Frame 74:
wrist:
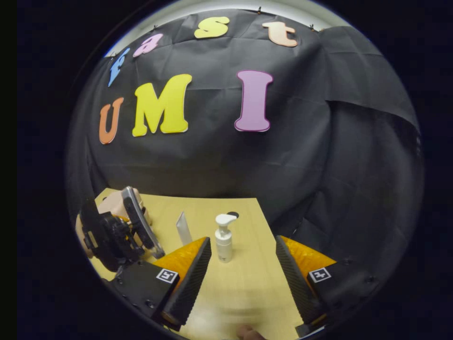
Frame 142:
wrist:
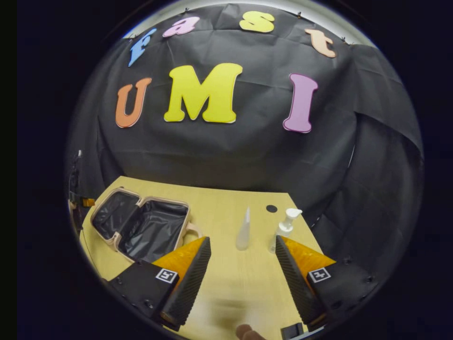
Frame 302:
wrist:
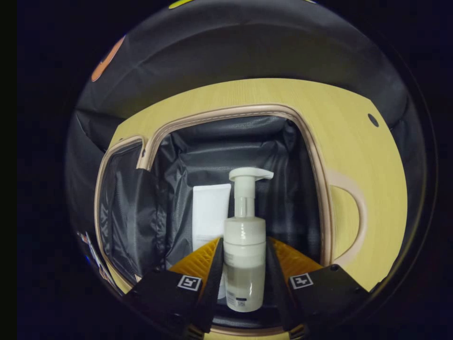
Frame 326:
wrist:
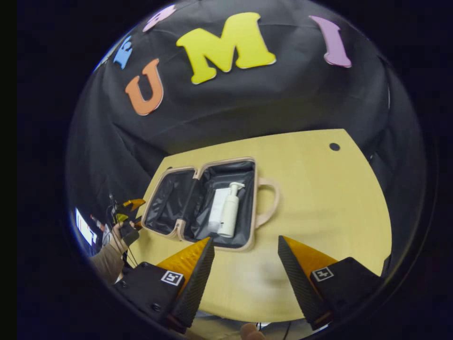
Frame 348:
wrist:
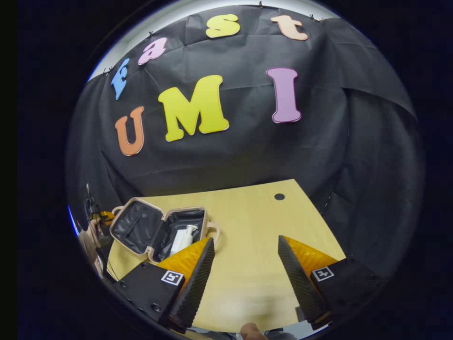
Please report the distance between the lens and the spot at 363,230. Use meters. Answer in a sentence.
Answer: It's 0.610 meters away.
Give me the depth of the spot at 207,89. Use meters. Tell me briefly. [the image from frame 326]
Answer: Roughly 0.563 meters from the viewpoint.
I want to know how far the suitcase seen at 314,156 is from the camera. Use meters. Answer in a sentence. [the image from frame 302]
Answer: It's 0.133 meters away.
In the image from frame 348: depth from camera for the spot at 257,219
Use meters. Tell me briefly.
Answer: Depth: 0.599 meters.
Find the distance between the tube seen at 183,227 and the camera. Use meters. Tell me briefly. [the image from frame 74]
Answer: Around 0.360 meters.
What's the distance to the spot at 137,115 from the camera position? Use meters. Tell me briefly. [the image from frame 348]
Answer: Maybe 0.710 meters.
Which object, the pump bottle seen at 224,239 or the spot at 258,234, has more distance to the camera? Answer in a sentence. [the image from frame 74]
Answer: It would be the spot at 258,234.
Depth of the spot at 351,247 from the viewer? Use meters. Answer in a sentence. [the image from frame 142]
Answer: I'd estimate 0.573 meters.
